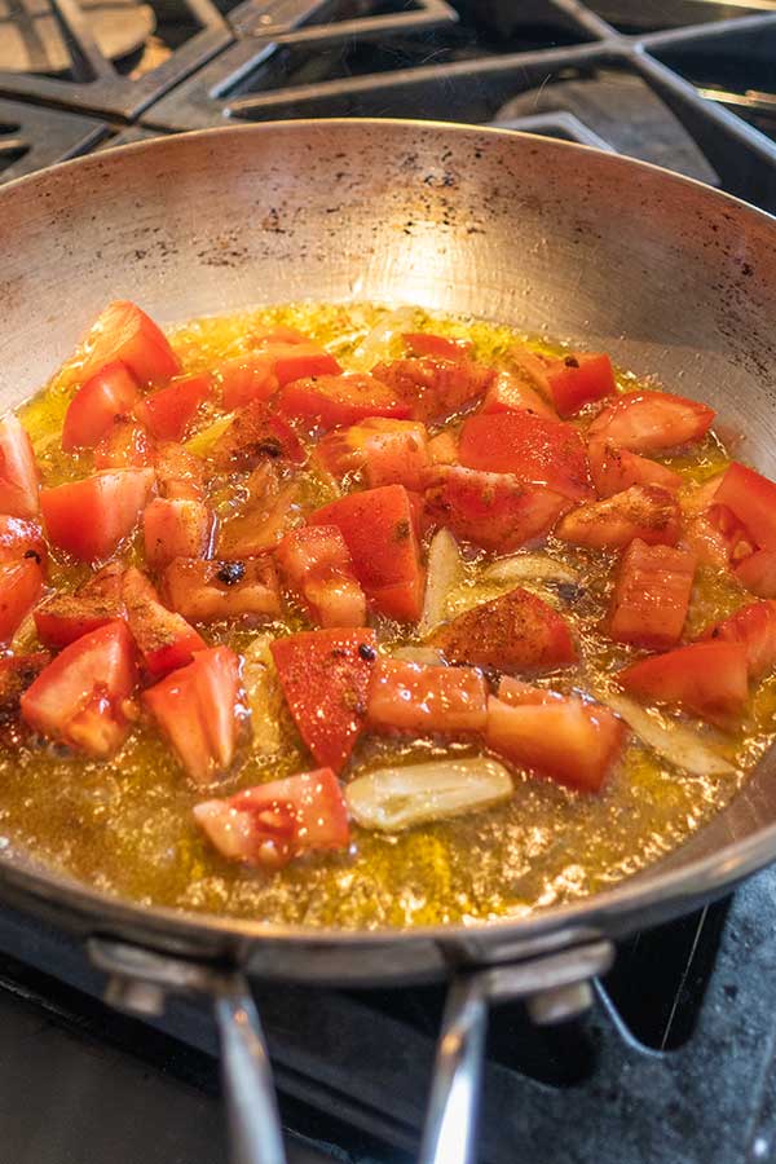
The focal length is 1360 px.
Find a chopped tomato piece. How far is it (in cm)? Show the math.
Position in the image: (278, 820)
Edge pixels: (203, 832), (347, 808)
Apparent size = sqrt((347 - 203)^2 + (832 - 808)^2) = 146 px
Real size: about 3.2 cm
Depth = focal length * real size / apparent size = 1360 * 3.2 / 146 = 29.8 cm
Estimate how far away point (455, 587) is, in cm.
36.2
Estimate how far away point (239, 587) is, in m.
0.348
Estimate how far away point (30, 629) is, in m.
0.350
